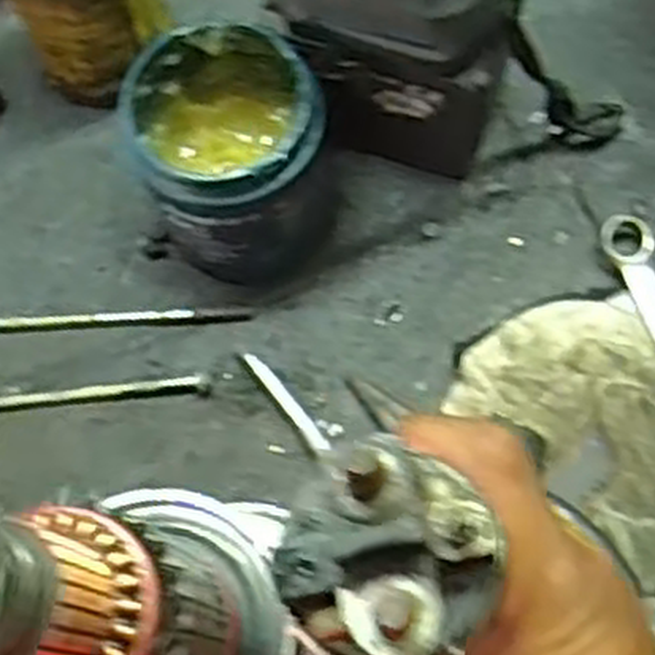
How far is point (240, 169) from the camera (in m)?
0.492
